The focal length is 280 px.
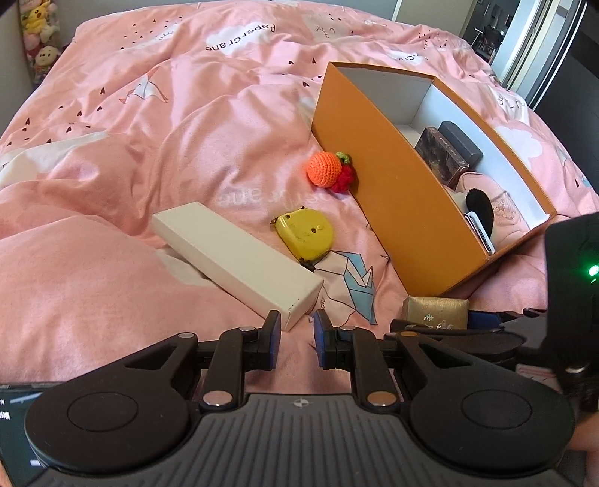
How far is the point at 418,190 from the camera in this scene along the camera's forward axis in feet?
0.750

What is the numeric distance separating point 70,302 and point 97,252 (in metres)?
0.044

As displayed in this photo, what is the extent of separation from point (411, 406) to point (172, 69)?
0.571 metres

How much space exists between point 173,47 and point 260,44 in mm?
197

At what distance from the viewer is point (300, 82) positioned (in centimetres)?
38.4

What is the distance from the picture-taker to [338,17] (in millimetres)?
736

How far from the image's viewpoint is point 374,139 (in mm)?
263

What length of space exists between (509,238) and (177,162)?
40.5cm

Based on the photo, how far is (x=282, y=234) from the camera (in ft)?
0.891

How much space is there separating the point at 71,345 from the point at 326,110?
35.7 cm

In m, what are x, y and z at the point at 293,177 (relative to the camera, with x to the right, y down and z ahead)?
(-0.008, -0.084, 0.310)

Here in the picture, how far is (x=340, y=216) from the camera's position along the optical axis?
0.991ft

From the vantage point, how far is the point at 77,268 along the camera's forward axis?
108 millimetres

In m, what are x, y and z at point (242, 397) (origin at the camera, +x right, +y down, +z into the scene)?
(-0.015, 0.036, 0.062)

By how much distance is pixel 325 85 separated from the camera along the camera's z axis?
0.313 meters

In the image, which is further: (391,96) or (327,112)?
(391,96)

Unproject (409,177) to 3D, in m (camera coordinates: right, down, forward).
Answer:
(0.098, -0.067, 0.235)

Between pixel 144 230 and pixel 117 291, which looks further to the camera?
pixel 144 230

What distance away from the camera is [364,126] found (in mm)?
269

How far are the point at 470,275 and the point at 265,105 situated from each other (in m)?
0.331

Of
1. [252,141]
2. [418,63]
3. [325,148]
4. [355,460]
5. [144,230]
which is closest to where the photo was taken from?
[355,460]

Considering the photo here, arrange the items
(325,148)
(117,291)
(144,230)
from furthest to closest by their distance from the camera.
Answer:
1. (325,148)
2. (144,230)
3. (117,291)

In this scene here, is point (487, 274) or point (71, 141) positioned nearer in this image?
point (71, 141)
